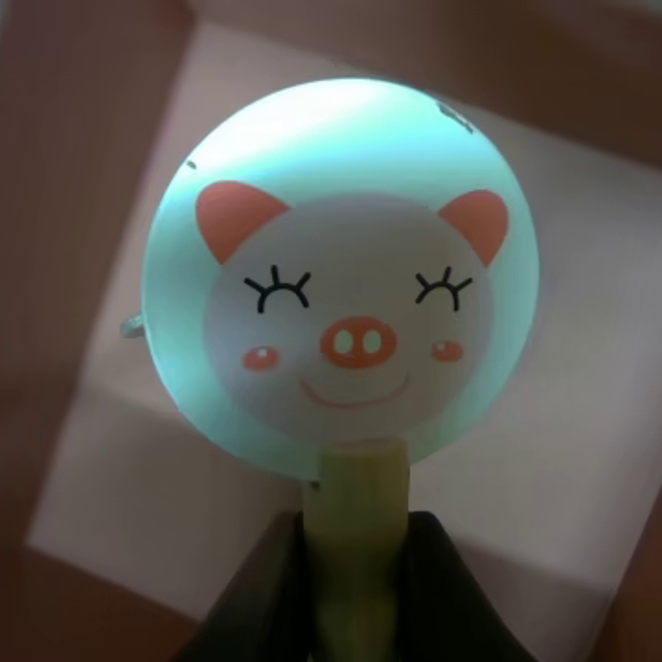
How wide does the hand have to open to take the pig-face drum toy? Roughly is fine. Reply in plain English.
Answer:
Somewhere near 2 in.
